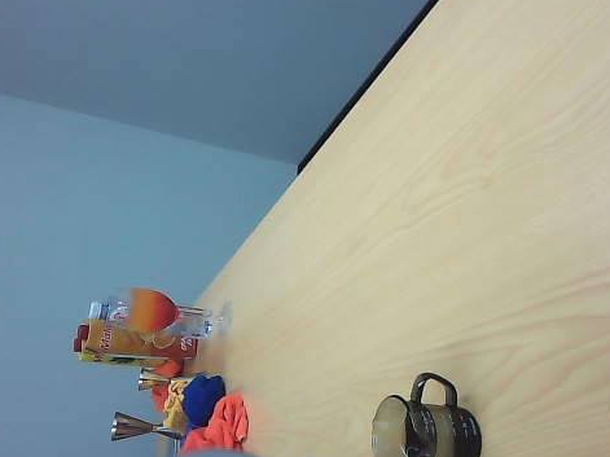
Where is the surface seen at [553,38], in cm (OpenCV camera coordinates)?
(18.3, -14.0, 44.4)

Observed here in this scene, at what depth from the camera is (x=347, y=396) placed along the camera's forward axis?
62.6 cm

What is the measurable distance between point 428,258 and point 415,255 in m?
0.023

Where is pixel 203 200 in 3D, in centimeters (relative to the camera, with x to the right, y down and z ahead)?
(-44.2, -12.4, 257.9)

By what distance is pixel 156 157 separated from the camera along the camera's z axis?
2.566 meters

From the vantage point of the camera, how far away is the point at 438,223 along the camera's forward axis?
0.534 metres

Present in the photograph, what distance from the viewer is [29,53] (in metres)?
2.169

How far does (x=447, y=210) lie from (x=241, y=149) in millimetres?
2280

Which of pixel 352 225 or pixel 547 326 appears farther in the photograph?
pixel 352 225

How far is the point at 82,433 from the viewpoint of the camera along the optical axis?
6.328ft

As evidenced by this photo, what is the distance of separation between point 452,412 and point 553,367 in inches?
3.41

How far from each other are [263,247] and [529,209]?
0.603 metres

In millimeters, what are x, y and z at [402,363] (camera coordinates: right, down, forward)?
(91, 126, 544)

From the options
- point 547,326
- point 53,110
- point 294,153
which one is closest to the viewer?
point 547,326

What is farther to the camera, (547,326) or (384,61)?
(384,61)

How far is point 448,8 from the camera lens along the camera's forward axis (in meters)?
0.588

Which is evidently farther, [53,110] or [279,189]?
[279,189]

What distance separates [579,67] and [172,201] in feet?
7.277

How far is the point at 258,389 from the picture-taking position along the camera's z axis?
88.5 centimetres

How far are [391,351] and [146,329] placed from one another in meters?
0.606

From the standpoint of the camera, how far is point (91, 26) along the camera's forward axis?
2072 millimetres

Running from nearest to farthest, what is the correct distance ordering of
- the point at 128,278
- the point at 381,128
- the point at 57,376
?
the point at 381,128 < the point at 57,376 < the point at 128,278

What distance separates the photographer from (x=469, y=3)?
55.6 cm
